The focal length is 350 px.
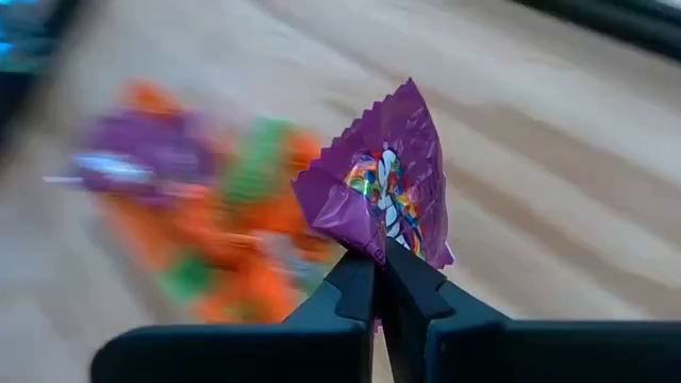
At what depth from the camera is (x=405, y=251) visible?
0.304ft

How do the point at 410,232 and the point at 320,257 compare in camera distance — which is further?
the point at 320,257

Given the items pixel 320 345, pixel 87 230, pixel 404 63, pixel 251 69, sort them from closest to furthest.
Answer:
pixel 320 345, pixel 404 63, pixel 251 69, pixel 87 230

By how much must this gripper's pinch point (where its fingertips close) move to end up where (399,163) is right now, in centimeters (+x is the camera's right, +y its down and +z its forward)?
(0.6, -2.8, 0.4)

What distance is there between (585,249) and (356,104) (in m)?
0.189

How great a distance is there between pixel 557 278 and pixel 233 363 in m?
0.235

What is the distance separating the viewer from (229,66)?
1.092 feet

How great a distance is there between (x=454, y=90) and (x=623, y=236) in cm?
14.3

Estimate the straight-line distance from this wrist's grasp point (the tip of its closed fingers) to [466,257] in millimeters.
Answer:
150

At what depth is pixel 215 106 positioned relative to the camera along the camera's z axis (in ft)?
1.090

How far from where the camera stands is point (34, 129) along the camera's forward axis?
1.406 feet

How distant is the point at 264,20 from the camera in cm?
32.5

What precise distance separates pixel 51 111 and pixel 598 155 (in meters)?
0.568

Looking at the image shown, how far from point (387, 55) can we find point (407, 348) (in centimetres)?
25.0

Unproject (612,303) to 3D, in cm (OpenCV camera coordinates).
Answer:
(15.9, 6.7, 20.7)

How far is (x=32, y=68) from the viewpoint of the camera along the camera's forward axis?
1.470 feet

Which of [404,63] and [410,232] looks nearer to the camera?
[410,232]

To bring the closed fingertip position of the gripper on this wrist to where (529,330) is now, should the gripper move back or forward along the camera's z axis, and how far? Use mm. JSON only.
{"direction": "back", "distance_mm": 74}

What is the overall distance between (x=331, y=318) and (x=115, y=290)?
0.378 metres

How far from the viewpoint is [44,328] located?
0.376 metres

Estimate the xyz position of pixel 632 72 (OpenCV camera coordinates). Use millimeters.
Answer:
(180, -77, 217)

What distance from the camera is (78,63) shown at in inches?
16.39

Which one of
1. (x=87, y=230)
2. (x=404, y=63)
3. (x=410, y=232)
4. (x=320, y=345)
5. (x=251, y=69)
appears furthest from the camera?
(x=87, y=230)

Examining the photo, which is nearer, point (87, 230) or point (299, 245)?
point (299, 245)

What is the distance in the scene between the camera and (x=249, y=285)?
0.223 metres

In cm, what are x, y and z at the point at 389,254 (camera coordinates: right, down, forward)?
(1.1, 1.6, 9.1)

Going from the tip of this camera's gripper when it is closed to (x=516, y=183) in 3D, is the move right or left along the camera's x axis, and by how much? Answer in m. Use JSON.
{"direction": "right", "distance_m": 0.103}
